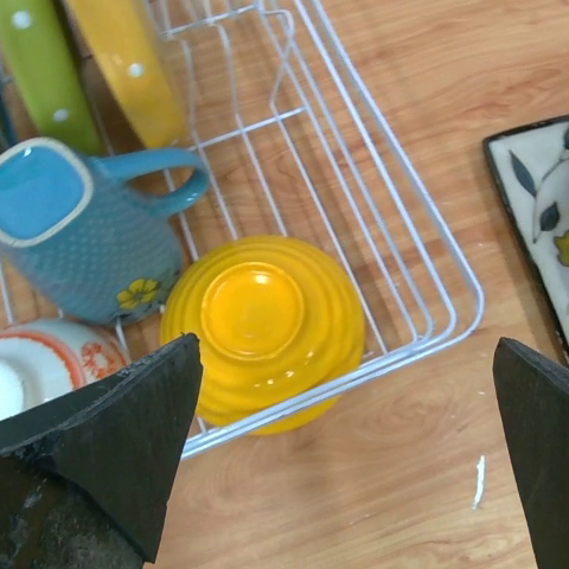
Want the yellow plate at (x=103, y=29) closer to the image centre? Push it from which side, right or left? Left.
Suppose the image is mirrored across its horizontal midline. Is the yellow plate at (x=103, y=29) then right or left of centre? Left.
